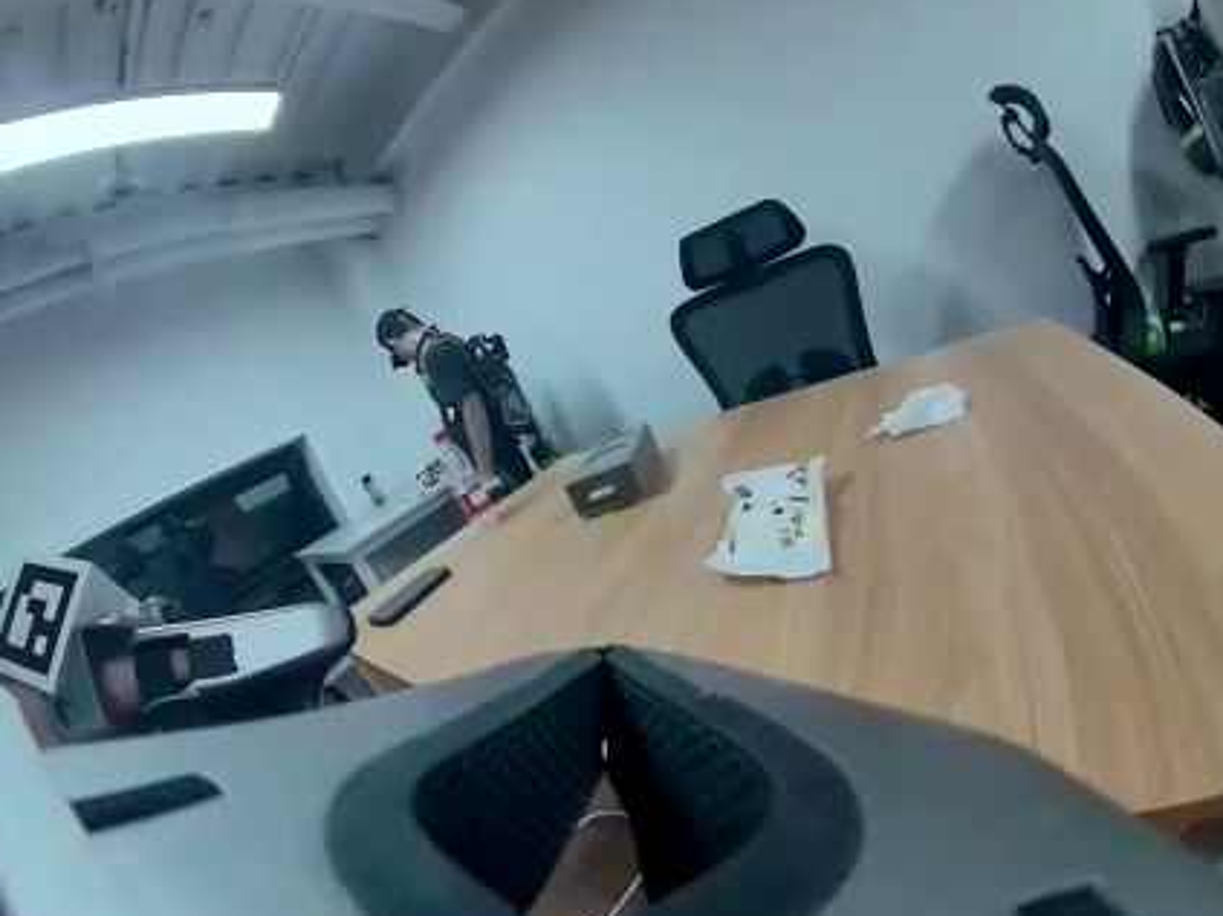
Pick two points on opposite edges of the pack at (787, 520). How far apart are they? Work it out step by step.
True size: about 9.1 cm
Opposite edges: (726, 526), (824, 517)
Apparent size = sqrt((824 - 726)^2 + (526 - 517)^2) = 98 px
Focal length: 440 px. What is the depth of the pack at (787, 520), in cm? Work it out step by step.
Depth = focal length * true size / apparent size = 440 * 9.1 / 98 = 40.9 cm
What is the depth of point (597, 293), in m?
1.924
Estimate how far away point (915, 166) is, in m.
1.088
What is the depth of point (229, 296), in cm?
219.2
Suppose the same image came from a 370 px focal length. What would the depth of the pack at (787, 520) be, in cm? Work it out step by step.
Depth = focal length * true size / apparent size = 370 * 9.1 / 98 = 34.4 cm
